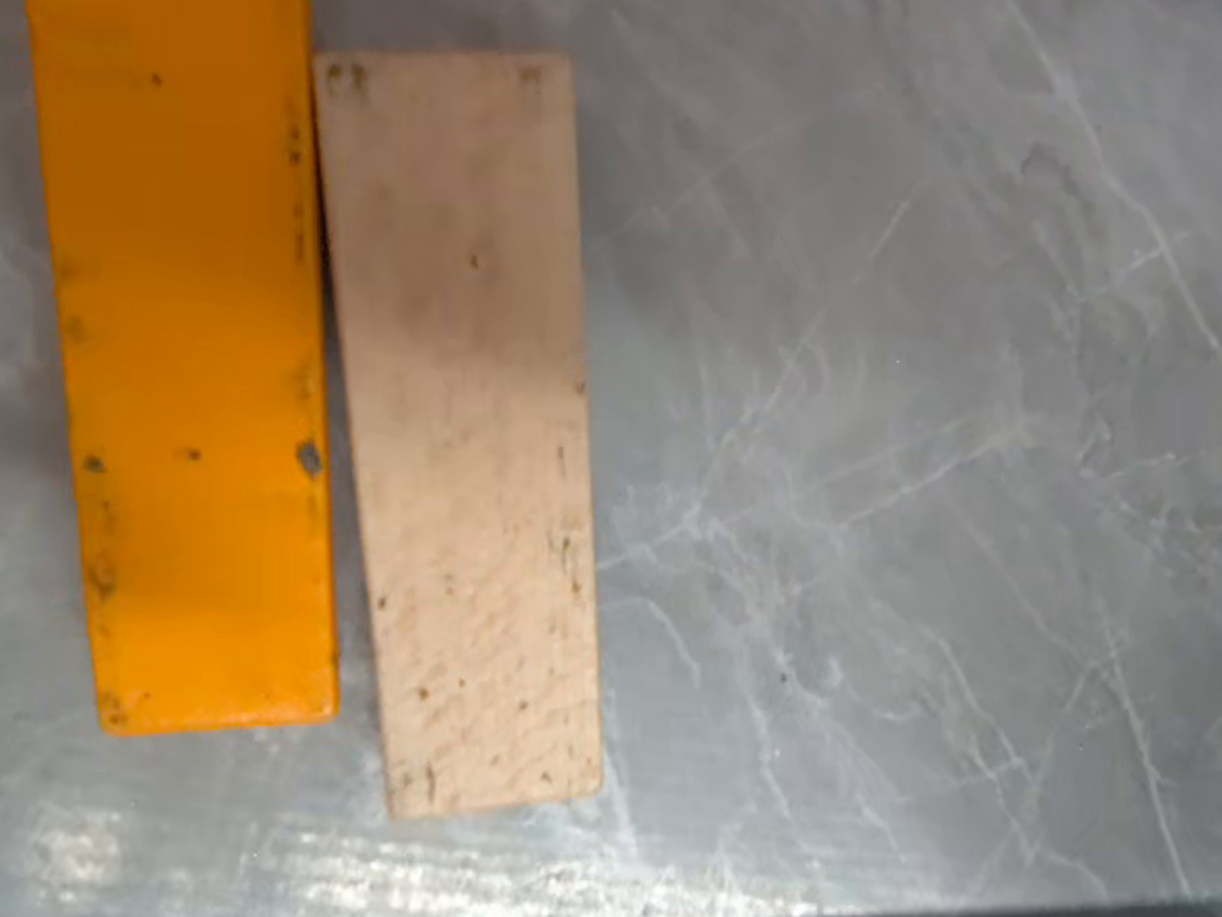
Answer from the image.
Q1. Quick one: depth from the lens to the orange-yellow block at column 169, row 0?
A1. Around 4.7 in.

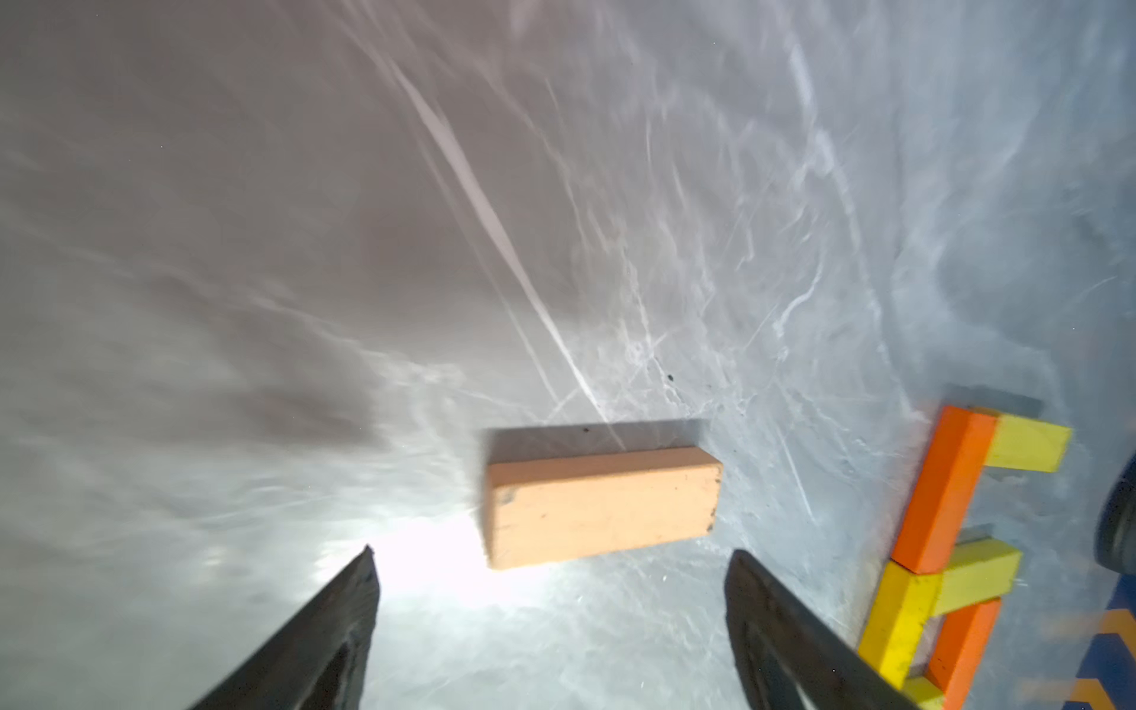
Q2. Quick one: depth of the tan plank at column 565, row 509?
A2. Around 5.2 in.

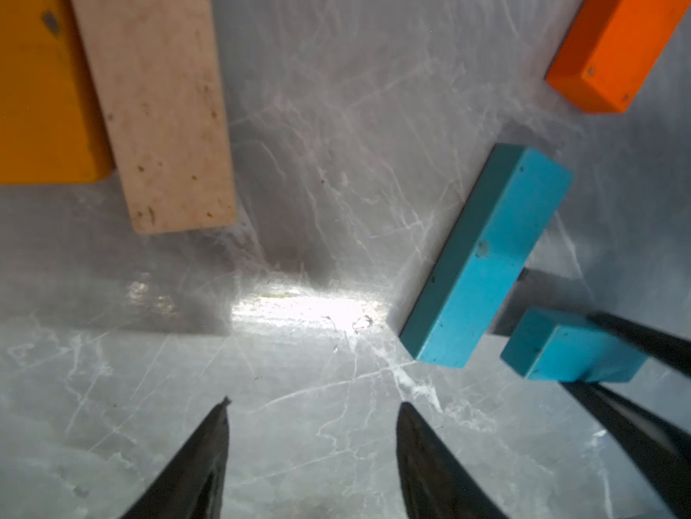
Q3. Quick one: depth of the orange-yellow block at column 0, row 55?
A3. Around 2.5 in.

